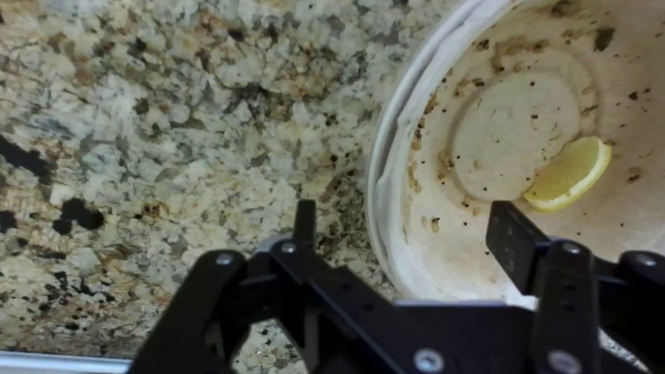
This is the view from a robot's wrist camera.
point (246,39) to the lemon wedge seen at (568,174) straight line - 8.0 inches
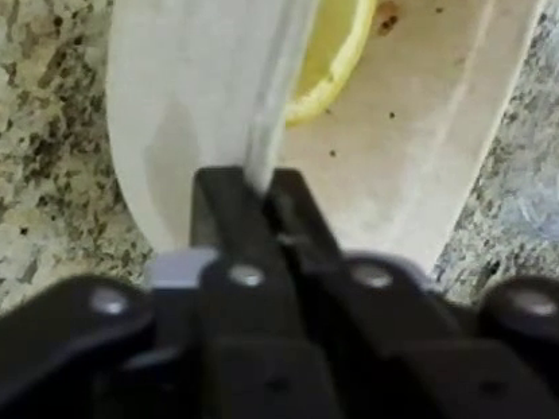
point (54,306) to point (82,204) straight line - 13.5 inches
